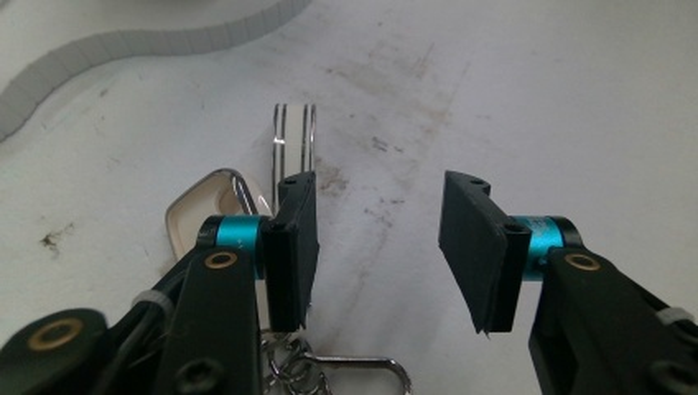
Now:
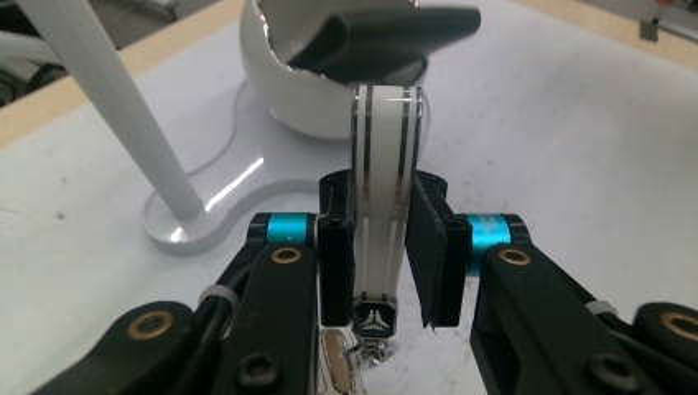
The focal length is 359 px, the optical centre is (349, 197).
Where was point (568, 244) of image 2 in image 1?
[513, 86]
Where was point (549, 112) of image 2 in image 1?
out of view
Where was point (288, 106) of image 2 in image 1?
out of view
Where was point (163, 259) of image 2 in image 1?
out of view
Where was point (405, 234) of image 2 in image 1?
on the gripper
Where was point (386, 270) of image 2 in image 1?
moved
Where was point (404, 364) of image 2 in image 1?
hidden
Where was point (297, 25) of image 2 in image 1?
out of view
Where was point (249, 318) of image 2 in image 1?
on the gripper
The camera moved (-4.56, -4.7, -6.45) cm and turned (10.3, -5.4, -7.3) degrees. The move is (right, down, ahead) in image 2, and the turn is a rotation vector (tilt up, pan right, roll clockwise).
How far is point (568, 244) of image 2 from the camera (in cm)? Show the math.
Match in image 1: (513, 86)
Lens distortion: small
Without the rotation = (513, 86) rotated by (-10.3, 5.4, 7.3) degrees = (558, 174)
Disparity in y = 174 − 244 = -70 px
Pixels from centre = 174 − 197 = -23 px
Depth = (focal length × move down − pixels from centre × move ahead) / disparity = (359 × (-4.7) − (-23) × (-6.45)) / (-70) = (-1687.3 − 148.35) / (-70) = -1835.65 / (-70) = 26.2 cm
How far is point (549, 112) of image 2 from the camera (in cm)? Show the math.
Match in image 1: out of view, so can't triangulate
Depth ≈ 33.9 cm
